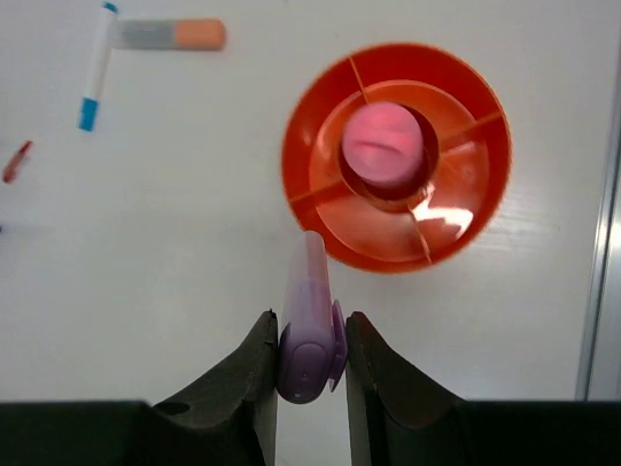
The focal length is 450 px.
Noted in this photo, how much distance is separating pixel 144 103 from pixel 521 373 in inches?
16.49

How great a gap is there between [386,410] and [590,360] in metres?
0.37

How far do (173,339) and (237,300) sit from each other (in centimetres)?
7.8

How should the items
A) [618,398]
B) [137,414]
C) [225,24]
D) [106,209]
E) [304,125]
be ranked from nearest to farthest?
[137,414] < [304,125] < [618,398] < [225,24] < [106,209]

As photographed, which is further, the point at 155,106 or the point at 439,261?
the point at 155,106

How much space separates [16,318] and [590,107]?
0.58m

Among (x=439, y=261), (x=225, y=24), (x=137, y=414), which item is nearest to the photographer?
(x=137, y=414)

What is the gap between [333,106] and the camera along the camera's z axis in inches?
13.46

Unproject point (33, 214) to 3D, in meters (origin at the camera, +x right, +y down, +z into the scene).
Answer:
(-0.287, -0.019, 0.474)

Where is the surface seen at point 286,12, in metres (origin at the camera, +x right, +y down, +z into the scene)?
(-0.021, -0.195, 0.408)

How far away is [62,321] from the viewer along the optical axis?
0.47 m

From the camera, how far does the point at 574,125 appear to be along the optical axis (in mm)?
352

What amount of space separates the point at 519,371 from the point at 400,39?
0.964ft

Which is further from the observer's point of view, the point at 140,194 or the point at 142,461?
the point at 140,194

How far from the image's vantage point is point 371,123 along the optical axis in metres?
0.23

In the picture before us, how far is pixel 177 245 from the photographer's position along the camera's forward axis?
1.426ft

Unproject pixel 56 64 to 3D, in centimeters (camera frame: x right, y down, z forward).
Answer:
(-25.5, -16.9, 46.6)

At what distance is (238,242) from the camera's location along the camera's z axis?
42.0 centimetres

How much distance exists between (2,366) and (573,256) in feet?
1.88

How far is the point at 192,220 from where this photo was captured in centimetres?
43.1

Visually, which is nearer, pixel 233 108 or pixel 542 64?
pixel 542 64

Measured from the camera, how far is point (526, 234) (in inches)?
14.19

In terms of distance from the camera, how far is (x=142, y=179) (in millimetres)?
443
